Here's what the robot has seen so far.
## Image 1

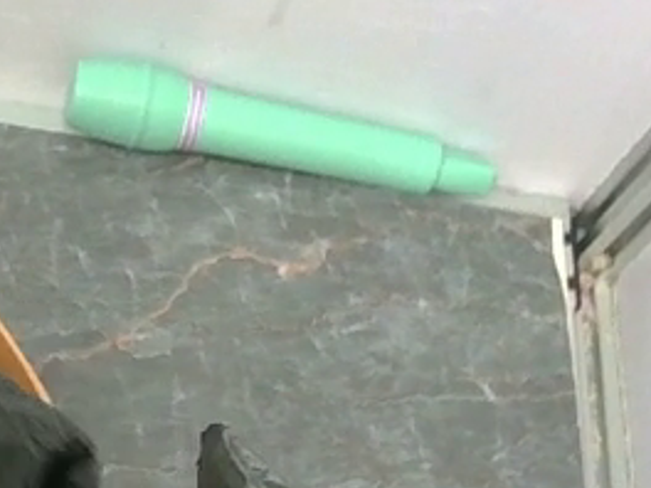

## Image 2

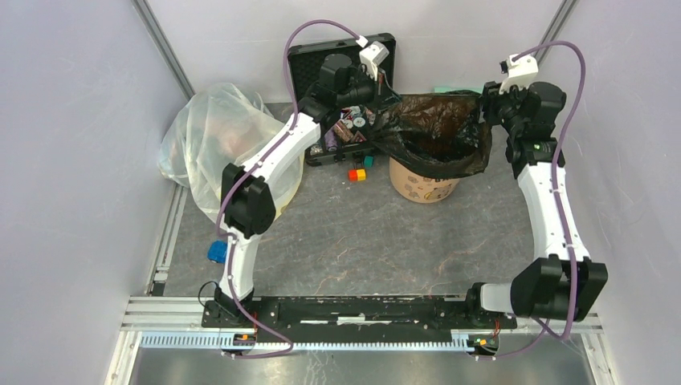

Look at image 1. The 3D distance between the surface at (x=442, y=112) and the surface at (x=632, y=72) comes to 9.0 cm.
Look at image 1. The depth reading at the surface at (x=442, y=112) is 60.0 cm.
